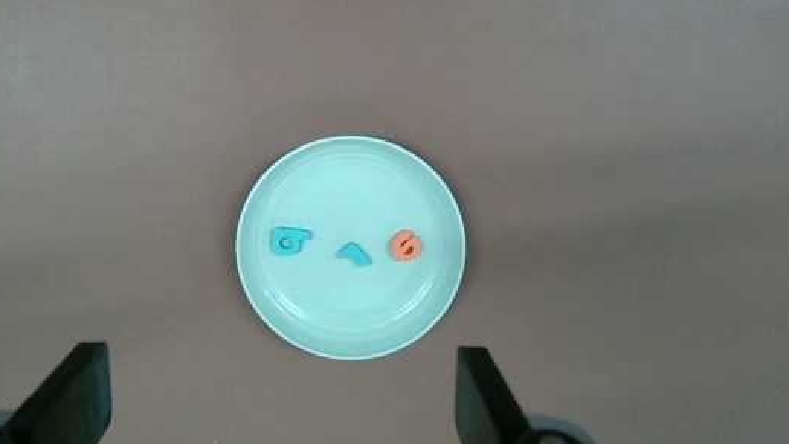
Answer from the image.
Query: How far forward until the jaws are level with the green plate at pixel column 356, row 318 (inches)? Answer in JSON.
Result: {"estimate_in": 14.2}
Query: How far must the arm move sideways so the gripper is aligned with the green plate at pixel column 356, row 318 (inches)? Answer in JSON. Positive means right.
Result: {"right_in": 1.6}
